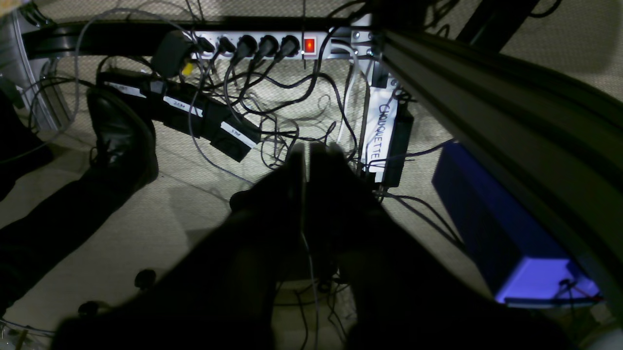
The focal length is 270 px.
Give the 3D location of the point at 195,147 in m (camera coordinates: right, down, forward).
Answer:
(-0.337, -0.085, 0.739)

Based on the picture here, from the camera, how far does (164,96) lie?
2.020ft

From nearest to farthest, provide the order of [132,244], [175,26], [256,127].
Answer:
[175,26]
[256,127]
[132,244]

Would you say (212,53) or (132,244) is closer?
(212,53)

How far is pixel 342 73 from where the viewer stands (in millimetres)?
628

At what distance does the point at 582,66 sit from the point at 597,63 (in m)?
0.034

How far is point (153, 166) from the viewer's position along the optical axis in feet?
2.412

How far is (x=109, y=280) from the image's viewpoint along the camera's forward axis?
3.613 feet

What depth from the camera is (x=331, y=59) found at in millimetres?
608

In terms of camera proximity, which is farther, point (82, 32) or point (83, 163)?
point (83, 163)

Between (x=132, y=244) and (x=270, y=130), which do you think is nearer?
(x=270, y=130)

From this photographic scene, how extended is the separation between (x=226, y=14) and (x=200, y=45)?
0.287 ft

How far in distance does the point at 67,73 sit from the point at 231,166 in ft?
1.416

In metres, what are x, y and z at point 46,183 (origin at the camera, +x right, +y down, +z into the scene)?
(-0.816, 0.020, 0.788)

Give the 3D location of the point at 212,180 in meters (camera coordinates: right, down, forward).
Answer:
(-0.313, 0.009, 0.800)

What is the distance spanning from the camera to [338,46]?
559mm

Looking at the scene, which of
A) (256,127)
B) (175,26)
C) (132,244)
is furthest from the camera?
(132,244)

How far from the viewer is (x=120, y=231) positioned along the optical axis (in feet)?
3.071

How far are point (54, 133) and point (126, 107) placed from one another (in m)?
0.245

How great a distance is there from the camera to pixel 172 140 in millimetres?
732

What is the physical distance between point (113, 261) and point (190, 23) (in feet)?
3.199

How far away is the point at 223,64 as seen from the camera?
0.597m

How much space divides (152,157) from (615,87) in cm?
122.7
